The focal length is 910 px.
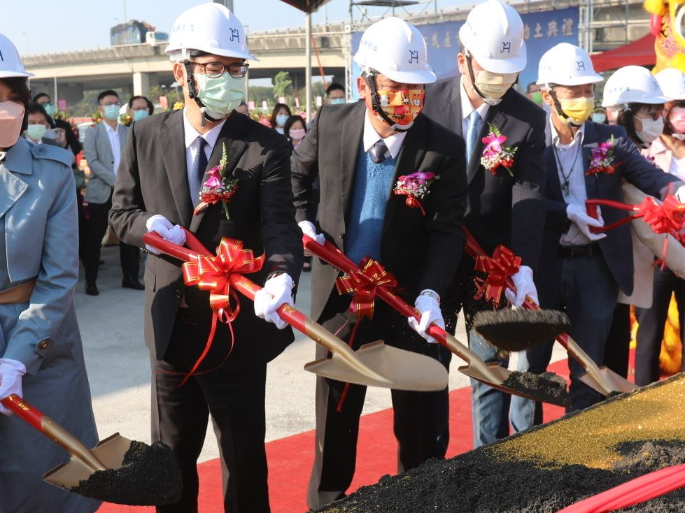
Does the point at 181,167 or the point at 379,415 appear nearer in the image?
the point at 181,167

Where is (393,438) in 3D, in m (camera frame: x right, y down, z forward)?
(0.25, 0.88, 4.40)

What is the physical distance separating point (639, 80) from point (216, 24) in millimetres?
2530

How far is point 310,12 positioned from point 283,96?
18.4 metres

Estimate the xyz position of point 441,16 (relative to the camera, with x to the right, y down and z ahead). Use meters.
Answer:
(2.93, -7.08, 26.62)

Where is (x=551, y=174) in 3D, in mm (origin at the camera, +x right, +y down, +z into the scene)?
(919, -363, 3997)

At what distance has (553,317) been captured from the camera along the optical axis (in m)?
3.09

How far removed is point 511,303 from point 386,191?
675 mm

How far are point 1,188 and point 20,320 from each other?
35cm

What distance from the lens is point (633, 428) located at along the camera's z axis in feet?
8.52

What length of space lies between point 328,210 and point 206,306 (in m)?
0.64

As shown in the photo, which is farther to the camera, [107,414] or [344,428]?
[107,414]

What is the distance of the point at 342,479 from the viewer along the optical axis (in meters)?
3.30

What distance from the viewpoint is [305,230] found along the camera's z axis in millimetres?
3018

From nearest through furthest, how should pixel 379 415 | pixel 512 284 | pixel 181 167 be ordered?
pixel 181 167
pixel 512 284
pixel 379 415

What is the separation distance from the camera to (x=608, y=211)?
4.29m

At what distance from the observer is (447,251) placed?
312 cm

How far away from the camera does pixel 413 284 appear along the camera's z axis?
3201mm

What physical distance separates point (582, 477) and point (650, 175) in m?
2.46

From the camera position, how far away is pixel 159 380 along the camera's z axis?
9.45ft

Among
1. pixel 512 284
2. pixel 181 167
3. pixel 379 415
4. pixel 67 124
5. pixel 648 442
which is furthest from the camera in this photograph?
pixel 67 124

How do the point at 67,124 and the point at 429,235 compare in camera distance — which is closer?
the point at 429,235

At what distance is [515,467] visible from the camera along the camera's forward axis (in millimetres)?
2264
